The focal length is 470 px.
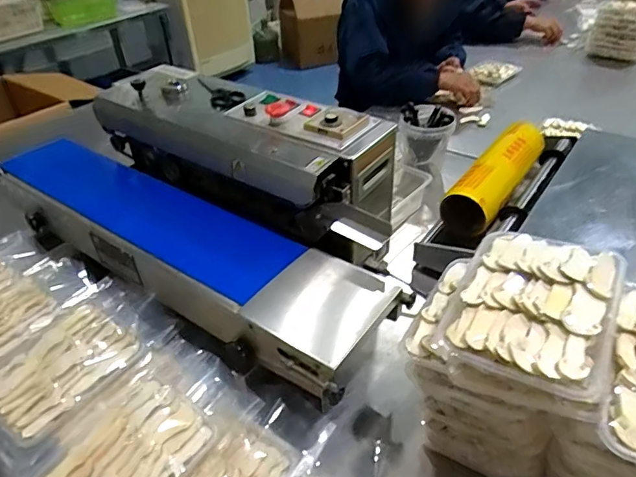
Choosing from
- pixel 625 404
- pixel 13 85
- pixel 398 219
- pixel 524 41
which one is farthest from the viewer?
pixel 524 41

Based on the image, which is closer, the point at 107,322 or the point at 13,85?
the point at 107,322

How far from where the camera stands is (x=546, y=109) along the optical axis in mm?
1749

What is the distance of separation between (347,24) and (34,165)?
100.8 cm

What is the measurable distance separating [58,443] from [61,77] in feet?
4.840

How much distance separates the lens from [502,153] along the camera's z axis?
0.896 meters

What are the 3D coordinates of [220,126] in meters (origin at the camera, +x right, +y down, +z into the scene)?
(-0.157, -0.179, 0.758)

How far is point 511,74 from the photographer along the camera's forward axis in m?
1.554

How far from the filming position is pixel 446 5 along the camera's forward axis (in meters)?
1.452

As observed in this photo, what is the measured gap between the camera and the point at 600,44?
1.626 meters

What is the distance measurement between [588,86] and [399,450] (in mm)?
1630

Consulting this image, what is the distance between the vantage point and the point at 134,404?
0.574 meters

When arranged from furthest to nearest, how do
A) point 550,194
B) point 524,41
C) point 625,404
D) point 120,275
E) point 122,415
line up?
1. point 524,41
2. point 550,194
3. point 120,275
4. point 122,415
5. point 625,404

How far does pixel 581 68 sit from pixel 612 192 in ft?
3.633

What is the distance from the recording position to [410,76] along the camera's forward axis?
4.617 feet

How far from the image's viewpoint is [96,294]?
72.2 cm

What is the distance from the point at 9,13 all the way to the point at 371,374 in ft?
8.654

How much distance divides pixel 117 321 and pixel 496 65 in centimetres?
142.5

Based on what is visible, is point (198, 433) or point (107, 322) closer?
point (198, 433)

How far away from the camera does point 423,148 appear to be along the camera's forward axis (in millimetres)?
1046

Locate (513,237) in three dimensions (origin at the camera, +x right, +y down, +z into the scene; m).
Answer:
(0.211, -0.001, 0.512)

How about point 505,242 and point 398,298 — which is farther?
point 398,298

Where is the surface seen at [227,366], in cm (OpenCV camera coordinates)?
(-12.0, 16.9, 62.4)
